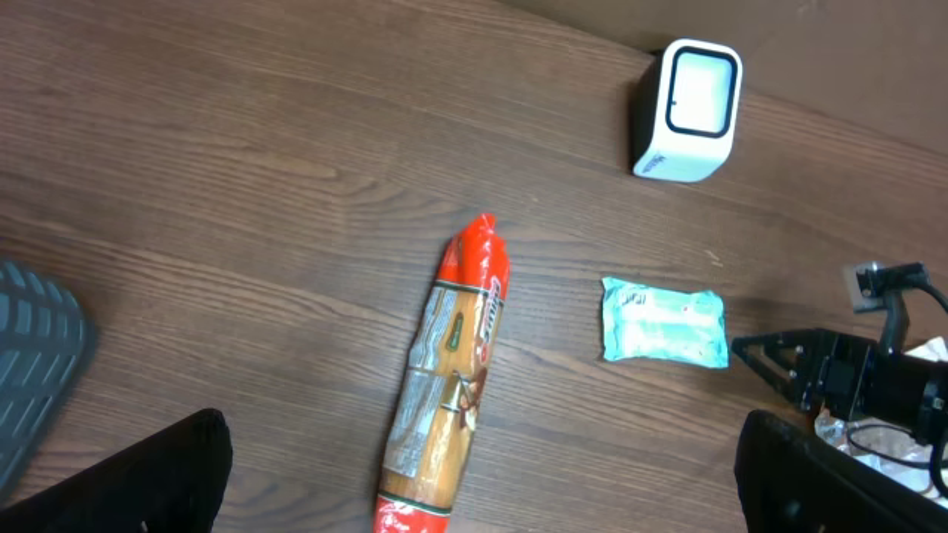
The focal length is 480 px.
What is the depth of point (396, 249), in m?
0.461
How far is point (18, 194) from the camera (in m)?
0.409
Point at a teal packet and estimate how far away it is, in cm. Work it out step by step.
Position in the image: (662, 324)
Edges: (603, 318), (723, 327)
Size in the image = √((723 − 603)² + (327 − 318)²) = 120 px
Physical size ≈ 12.5 cm
Depth = focal length × physical size ÷ size in the image = 480 × 12.5 ÷ 120 = 50.0 cm
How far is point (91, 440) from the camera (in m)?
0.380
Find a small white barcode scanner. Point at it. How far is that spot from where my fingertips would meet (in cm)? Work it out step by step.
Where the fingertips would meet: pixel (471, 438), depth ≈ 9.5 cm
Small white barcode scanner: pixel (686, 96), depth ≈ 47.5 cm
Ahead = object depth − fingertip depth = 47.5 − 9.5 = 38.0 cm
Right of the fingertips ≈ 20.9 cm
Down from the fingertips ≈ -20.4 cm
Distance = √(ahead² + right² + down²) = √(38.0² + 20.9² + (-20.4)²) = 47.9 cm
